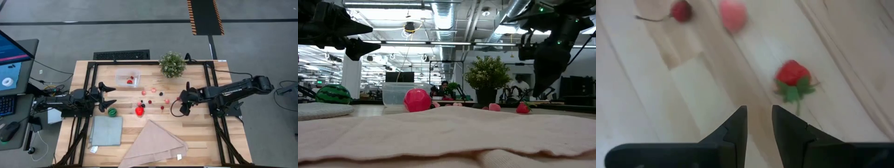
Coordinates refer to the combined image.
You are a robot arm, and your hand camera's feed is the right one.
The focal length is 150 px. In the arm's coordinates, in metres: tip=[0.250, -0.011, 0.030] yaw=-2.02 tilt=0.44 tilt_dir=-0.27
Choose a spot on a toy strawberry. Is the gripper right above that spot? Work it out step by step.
Toy strawberry: at (792, 74)
Going straight down, the gripper lands at: (759, 106)
Offset right in the image ≈ 0.032 m
Offset up in the image ≈ 0.031 m
Image right, in the arm's axes = (cos(yaw), sin(yaw)) = (cos(-2.02), sin(-2.02)) = (-0.434, -0.901)
Image up, in the arm's axes = (-sin(yaw), cos(yaw)) = (0.901, -0.434)
Move = offset right * image right + offset up * image up = 0.032 * (-0.434, -0.901) + 0.031 * (0.901, -0.434) = (0.014, -0.042) m
New position = tip + move = (0.250, -0.011) + (0.014, -0.042) = (0.264, -0.053) m
Length of the move = sqrt(0.014^2 + (-0.042)^2) = 0.044 m
Lined up (within 0.02 m)? 0.044 >= 0.02, so no
